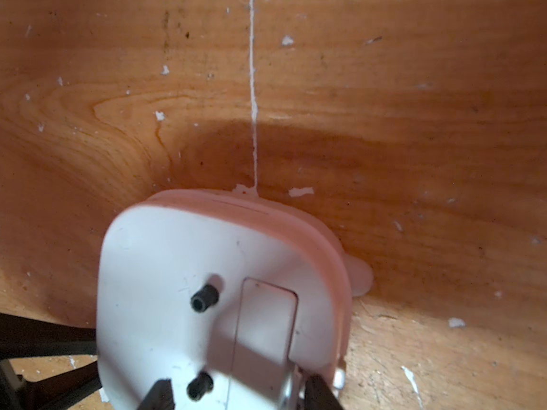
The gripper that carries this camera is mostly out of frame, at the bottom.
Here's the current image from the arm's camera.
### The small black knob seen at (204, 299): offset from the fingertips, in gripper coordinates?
left 0.5 inches, up 0.8 inches, forward 0.6 inches

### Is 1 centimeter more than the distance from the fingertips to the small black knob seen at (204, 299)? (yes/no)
no

